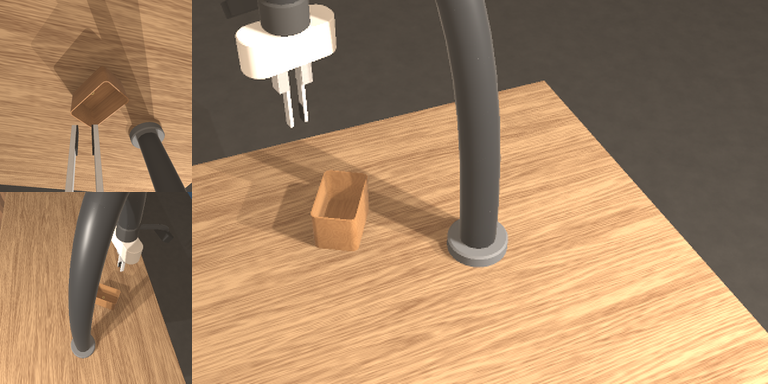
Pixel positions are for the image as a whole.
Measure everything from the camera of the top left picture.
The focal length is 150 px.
farther from camera (the bin @ (100,98) vs the surface at (3,139)) ... the surface at (3,139)
depth gap the surface at (177,121) vs the surface at (166,23) ... 13.8 cm
nearest pick (the surface at (35,186), the surface at (109,50)) ... the surface at (109,50)
the surface at (177,179) distance to camera ... 29.3 cm
